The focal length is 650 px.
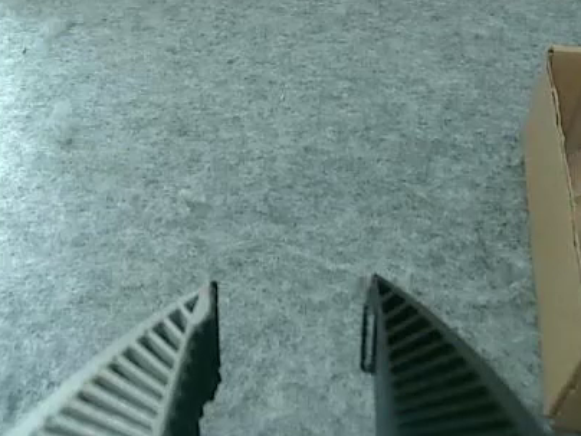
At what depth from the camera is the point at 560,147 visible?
23.9 cm

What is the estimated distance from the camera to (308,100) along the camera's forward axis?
1.112 feet

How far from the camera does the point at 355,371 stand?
0.757 feet

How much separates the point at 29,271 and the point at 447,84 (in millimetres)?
229

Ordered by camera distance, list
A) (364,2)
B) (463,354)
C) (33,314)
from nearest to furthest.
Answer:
(463,354) → (33,314) → (364,2)

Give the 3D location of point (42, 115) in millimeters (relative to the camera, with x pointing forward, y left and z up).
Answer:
(338, 130, 54)

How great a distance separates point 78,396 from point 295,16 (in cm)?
34.4

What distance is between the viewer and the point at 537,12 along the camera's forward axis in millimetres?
399

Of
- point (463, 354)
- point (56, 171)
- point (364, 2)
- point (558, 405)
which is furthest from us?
point (364, 2)

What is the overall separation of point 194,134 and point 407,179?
0.355 feet

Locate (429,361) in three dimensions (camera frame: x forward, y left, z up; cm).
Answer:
(10.0, -2.1, -2.2)

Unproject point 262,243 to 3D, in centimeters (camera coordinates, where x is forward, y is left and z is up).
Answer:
(27.2, 1.2, -1.1)

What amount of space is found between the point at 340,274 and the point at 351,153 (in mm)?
74

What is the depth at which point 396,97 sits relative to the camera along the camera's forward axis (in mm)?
342

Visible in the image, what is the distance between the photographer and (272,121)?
0.329 metres

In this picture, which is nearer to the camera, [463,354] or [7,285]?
[463,354]

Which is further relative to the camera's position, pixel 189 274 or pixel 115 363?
pixel 189 274

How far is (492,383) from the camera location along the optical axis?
0.094 meters

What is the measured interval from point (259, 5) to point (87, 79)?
0.123 meters

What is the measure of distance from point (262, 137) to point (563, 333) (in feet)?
0.559

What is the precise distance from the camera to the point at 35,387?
230 mm

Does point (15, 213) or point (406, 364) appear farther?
point (15, 213)

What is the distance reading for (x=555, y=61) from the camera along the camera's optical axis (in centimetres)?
27.9
